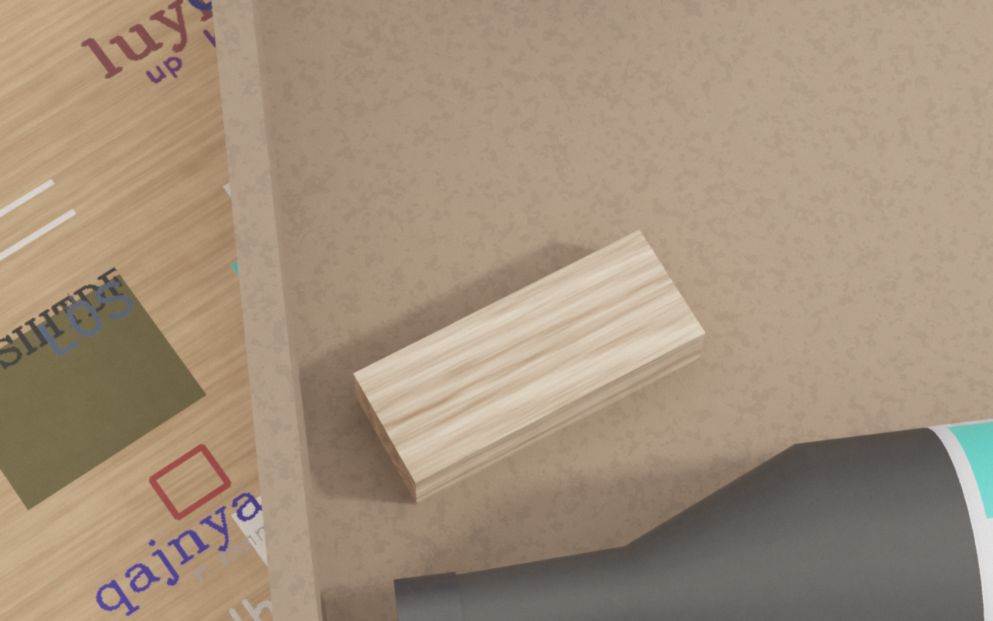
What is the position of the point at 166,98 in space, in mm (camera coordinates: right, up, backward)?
(-106, 68, -724)

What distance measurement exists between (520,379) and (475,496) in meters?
0.04

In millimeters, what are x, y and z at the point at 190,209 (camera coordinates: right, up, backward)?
(-96, 32, -708)

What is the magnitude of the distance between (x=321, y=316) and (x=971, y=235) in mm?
204

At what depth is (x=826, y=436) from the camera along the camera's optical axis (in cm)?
67.6

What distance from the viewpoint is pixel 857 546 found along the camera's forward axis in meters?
0.58

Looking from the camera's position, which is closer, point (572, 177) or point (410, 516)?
point (410, 516)

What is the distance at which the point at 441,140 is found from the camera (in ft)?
2.35

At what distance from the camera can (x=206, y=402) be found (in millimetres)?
682

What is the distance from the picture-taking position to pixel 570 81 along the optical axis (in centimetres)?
72.4

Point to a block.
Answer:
(528,366)

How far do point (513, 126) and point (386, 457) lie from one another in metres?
0.12

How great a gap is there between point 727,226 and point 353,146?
121 millimetres

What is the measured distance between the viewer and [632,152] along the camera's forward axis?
71.4 cm

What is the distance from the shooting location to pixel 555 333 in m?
0.67

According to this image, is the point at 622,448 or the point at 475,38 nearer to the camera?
the point at 622,448

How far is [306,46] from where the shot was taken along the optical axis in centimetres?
72.8

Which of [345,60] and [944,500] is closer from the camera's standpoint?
[944,500]
